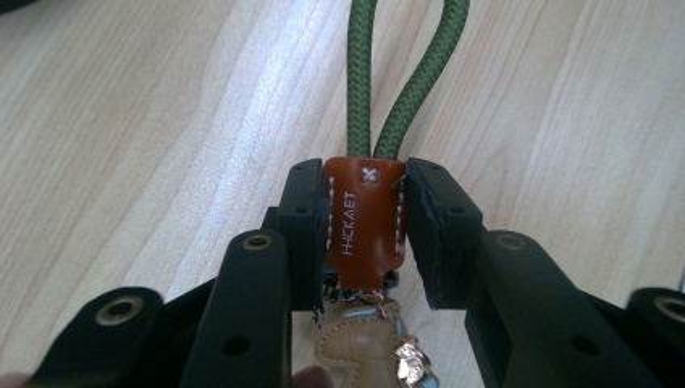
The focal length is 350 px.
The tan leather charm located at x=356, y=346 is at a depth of 0.093 m.
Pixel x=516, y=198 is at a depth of 0.152 m.
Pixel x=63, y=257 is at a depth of 0.133 m.
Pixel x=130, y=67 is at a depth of 0.140 m.
